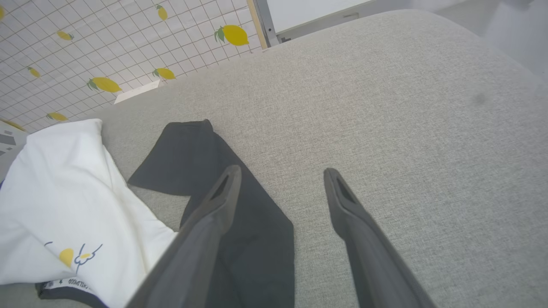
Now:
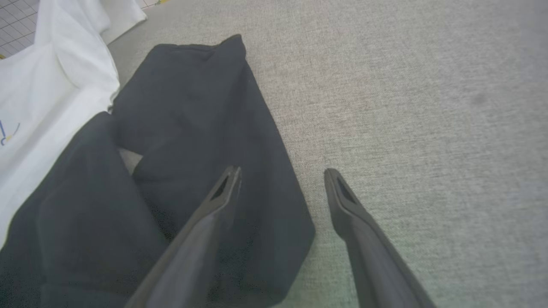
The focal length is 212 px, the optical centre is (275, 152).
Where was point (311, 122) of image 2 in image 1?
[262, 164]
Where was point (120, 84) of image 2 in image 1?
[145, 151]
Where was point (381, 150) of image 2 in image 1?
[297, 175]
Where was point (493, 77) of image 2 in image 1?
[359, 127]
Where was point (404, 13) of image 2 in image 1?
[315, 92]
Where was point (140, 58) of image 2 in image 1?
[156, 132]
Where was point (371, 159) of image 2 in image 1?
[292, 181]
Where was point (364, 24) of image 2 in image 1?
[292, 101]
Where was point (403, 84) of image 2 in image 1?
[310, 137]
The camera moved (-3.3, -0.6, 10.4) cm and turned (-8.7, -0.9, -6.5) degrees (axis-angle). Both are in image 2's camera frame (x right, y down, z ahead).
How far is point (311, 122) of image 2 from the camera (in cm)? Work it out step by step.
Same point in image 1: (262, 164)
Lens distortion: small
Corrected for the turn = (262, 164) rotated by (8.7, 0.9, 6.5) degrees = (266, 130)
Parallax in x = 266 - 311 = -45 px
Pixels from centre = 266 - 275 = -9 px
Depth = (focal length * move right - pixels from centre * move ahead) / parallax = (212 * (-3.3) - (-9) * 10.4) / (-45) = (-699.6 - (-93.6)) / (-45) = -606 / (-45) = 13.5 cm
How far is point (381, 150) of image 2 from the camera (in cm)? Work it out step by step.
Same point in image 1: (297, 175)
Lens distortion: small
Corrected for the turn = (297, 175) rotated by (8.7, 0.9, 6.5) degrees = (299, 145)
Parallax in x = 299 - 381 = -82 px
Pixels from centre = 299 - 275 = 24 px
Depth = (focal length * move right - pixels from centre * move ahead) / parallax = (212 * (-3.3) - 24 * 10.4) / (-82) = (-699.6 - 249.6) / (-82) = -949.2 / (-82) = 11.6 cm
